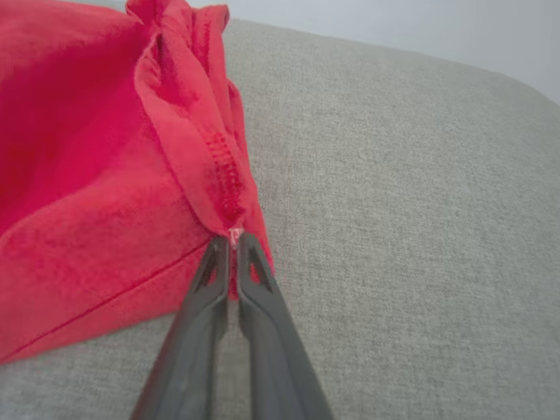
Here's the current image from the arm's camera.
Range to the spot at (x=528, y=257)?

It's roughly 0.166m from the lens.

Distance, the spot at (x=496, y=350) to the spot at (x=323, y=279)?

That's roughly 0.072m.

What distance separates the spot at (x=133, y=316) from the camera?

Approximately 0.102m.

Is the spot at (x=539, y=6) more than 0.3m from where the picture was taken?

Yes

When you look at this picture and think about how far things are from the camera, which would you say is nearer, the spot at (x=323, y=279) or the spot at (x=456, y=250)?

The spot at (x=323, y=279), I think.

